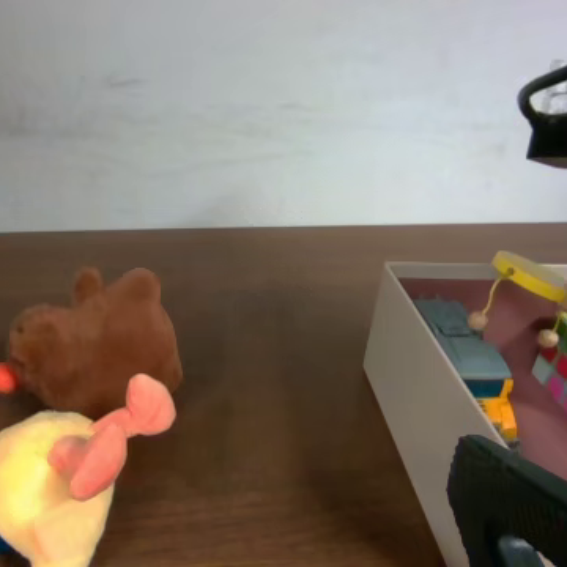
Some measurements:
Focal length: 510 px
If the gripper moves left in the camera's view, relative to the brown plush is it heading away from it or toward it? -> Toward it.
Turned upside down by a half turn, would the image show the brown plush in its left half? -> No.
